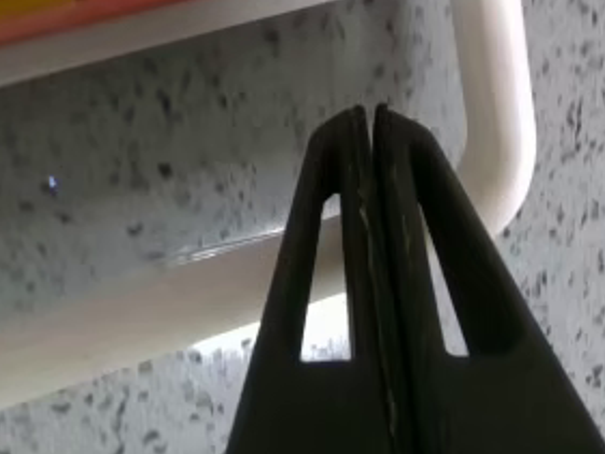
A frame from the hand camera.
Q1. what depth is the white loop handle located at (x=502, y=63) at
Report lengths in centimetres. Answer in JSON.
A1. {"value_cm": 13.3}

Q2. Determine the distance from the white loop handle located at (x=502, y=63) to pixel (x=229, y=304). Report lengths in centimetres. Answer in JSON.
A2. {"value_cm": 7.0}

Q3. Could you check if pixel (x=52, y=138) is closer to the camera than 7 centimetres? Answer in JSON.
A3. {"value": false}

Q4. How far away from the viewer does pixel (x=263, y=209) sit (centimetres)? Answer in JSON.
A4. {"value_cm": 15.2}

Q5. How far off is pixel (x=479, y=72) from whoever took this picture (centimetres)? Answer in JSON.
A5. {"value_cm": 13.5}

Q6. how far away is pixel (x=229, y=304) from the camera in this shot
Report lengths in centimetres. Answer in JSON.
A6. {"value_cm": 13.0}

Q7. Between pixel (x=479, y=72) and pixel (x=571, y=26), how far is it (centimetres)? Answer in JSON.
A7. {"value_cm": 3.8}

Q8. Depth of pixel (x=580, y=74) from the viewer (centimetres)? Answer in JSON.
A8. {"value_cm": 16.1}

